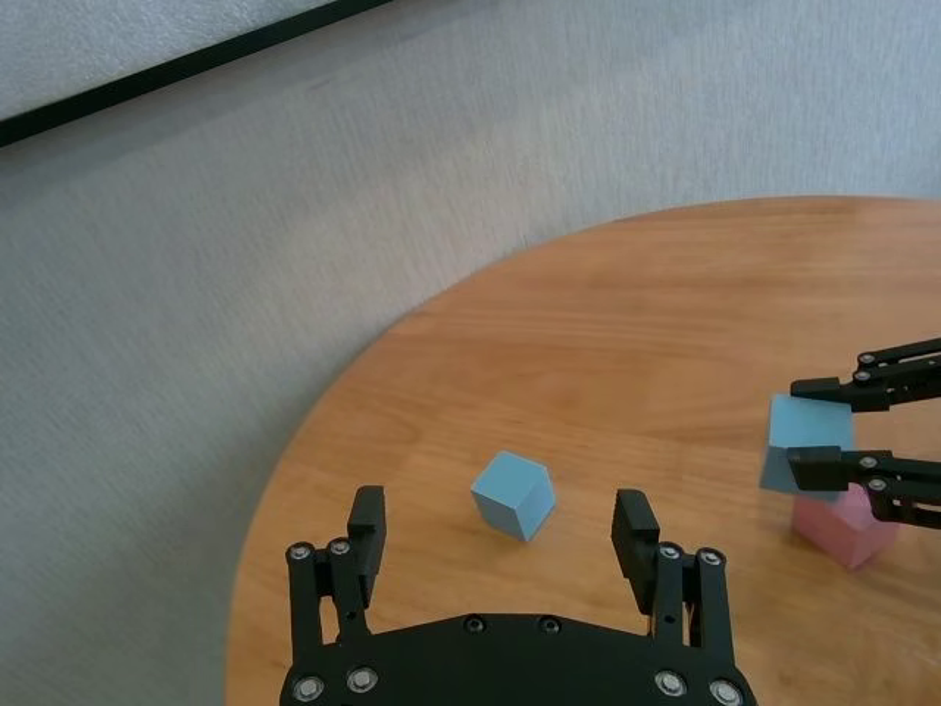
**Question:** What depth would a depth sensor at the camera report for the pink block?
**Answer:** 9 in.

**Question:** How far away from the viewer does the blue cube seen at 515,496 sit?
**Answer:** 12 in.

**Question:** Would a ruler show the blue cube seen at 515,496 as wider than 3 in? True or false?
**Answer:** False.

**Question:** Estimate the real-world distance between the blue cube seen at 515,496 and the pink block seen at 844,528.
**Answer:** 6 in.

